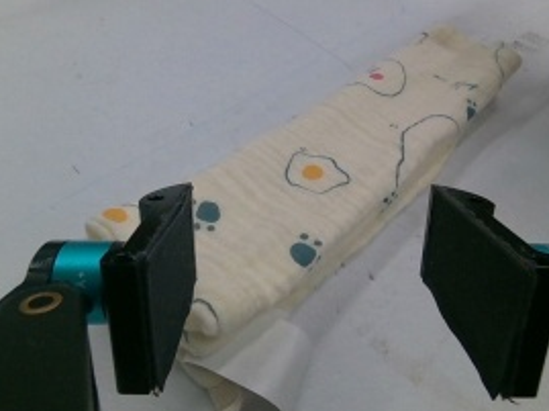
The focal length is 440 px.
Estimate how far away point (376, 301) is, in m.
0.194
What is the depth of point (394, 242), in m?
0.217
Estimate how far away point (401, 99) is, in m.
0.260
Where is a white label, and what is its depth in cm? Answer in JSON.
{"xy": [268, 373], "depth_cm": 15.3}
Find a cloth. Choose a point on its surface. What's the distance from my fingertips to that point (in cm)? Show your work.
Where the fingertips would meet: at (305, 225), depth: about 11.4 cm
Cloth: at (315, 187), depth: about 19.6 cm
Ahead = object depth - fingertip depth = 19.6 - 11.4 = 8.2 cm
Right of the fingertips: about 1.1 cm
Down from the fingertips: about -1.2 cm
Straight-line distance = sqrt(ahead^2 + right^2 + down^2) = sqrt(8.2^2 + 1.1^2 + (-1.2)^2) = 8.4 cm
